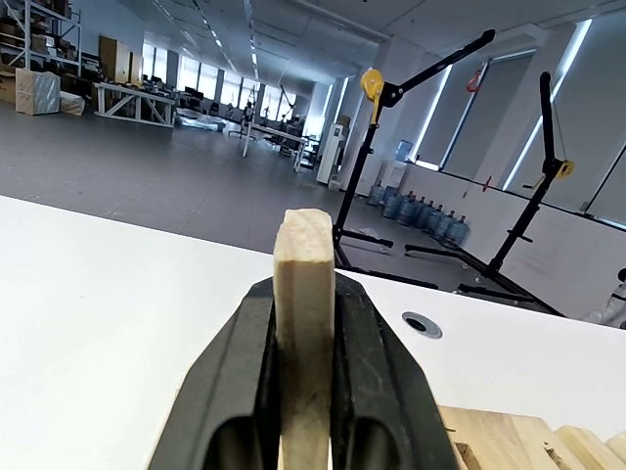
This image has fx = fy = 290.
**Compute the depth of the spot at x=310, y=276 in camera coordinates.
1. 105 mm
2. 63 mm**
2

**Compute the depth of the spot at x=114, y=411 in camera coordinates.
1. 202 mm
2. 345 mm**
1

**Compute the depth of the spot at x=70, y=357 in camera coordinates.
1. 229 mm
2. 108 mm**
1

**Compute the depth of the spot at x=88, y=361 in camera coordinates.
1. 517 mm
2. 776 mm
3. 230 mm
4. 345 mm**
3

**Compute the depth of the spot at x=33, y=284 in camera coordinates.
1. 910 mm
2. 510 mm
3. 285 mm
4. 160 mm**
3

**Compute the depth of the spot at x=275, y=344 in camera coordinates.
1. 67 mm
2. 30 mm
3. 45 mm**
1

